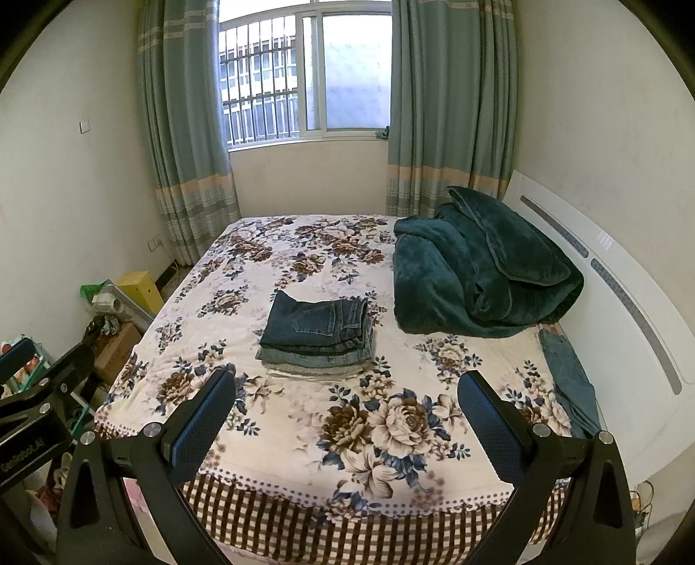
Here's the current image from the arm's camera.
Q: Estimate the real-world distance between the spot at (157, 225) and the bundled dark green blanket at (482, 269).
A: 2.40 metres.
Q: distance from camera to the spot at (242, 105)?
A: 1.60 metres.
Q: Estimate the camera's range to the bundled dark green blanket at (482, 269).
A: 0.87 metres.
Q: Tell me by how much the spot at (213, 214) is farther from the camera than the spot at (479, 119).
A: 0.57 metres.
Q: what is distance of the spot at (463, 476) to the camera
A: 0.53 metres.
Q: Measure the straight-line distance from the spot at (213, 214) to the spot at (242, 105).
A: 0.92 metres.
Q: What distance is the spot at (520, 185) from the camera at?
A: 1.36 metres.
